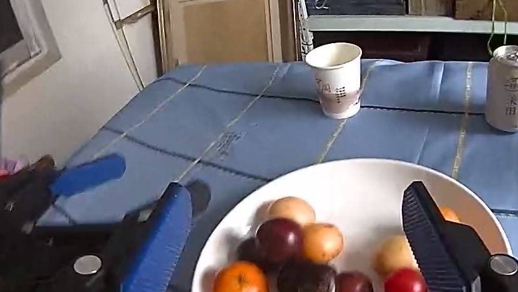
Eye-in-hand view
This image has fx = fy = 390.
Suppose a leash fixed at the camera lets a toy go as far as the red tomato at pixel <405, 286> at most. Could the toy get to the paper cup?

No

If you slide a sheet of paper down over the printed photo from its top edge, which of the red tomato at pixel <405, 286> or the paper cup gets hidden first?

The paper cup

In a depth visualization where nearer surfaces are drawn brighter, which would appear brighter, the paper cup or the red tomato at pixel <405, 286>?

The red tomato

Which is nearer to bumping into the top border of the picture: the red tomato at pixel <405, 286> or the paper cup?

The paper cup

